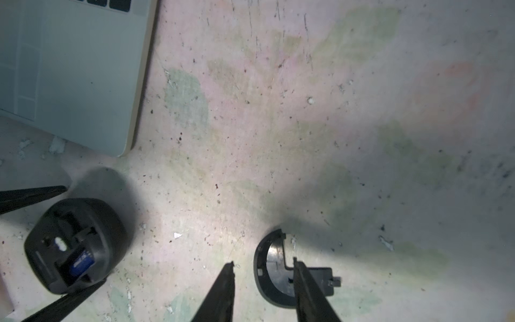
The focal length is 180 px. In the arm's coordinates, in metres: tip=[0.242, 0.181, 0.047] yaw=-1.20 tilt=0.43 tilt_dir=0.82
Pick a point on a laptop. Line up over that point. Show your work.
Laptop: at (74, 46)
Spot straight below the gripper: (270, 239)
Error right in the picture ≈ -0.152 m
Error up in the picture ≈ 0.132 m
Picture right, in the arm's axes = (cos(yaw), sin(yaw)) = (cos(-1.20), sin(-1.20)) = (0.362, -0.932)
Picture up, in the arm's axes = (-sin(yaw), cos(yaw)) = (0.932, 0.362)
Move = error right × picture right + error up × picture up = -0.152 × (0.362, -0.932) + 0.132 × (0.932, 0.362) = (0.068, 0.189) m
Target = tip + move = (0.242, 0.181) + (0.068, 0.189) = (0.310, 0.370) m
Length of the move = √(0.068² + 0.189²) = 0.201 m
Lined up before the move (within 0.02 m)? 0.201 ≥ 0.02, so no
